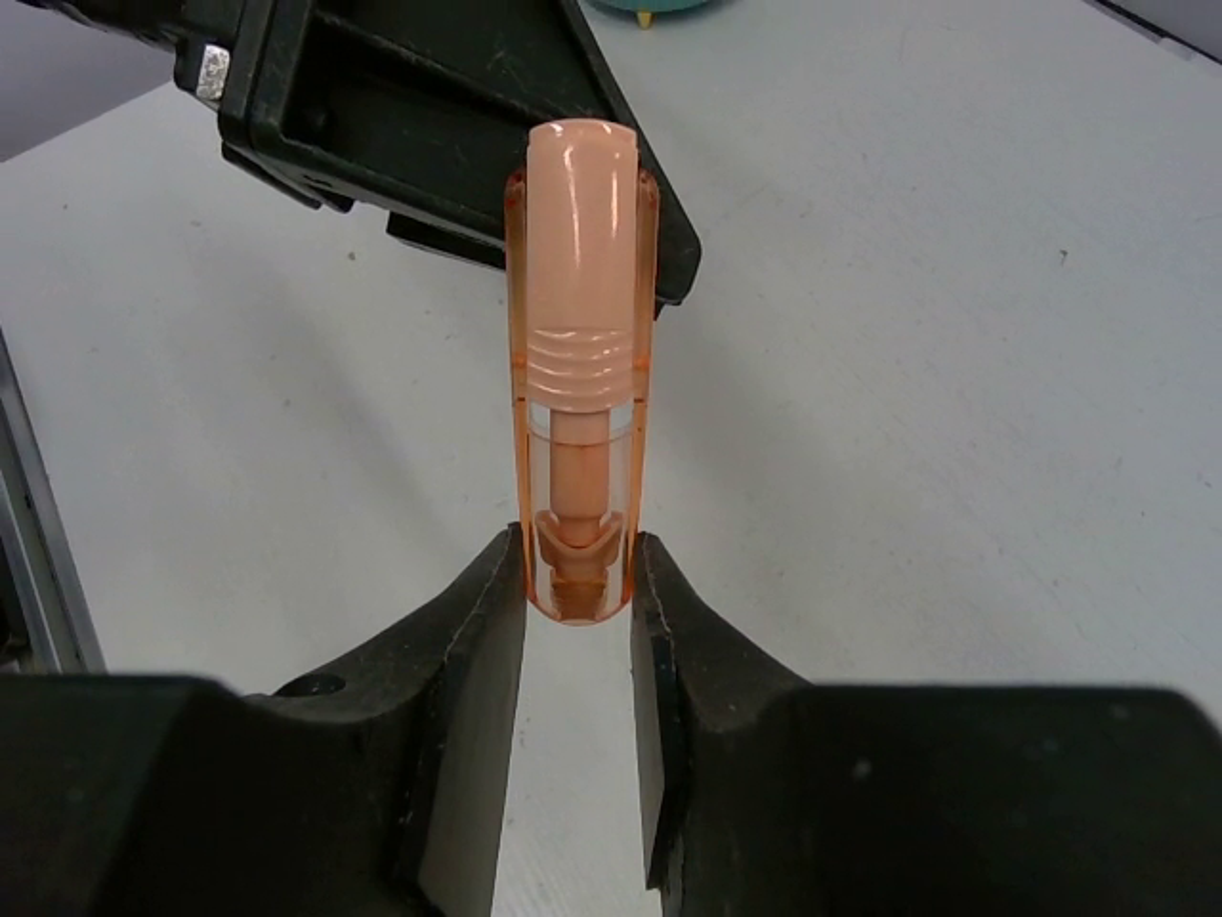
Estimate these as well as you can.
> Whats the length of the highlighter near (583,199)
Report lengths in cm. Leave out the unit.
8.9
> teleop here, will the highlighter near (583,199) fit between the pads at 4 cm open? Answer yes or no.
Yes.
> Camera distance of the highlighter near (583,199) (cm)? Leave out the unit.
12.5
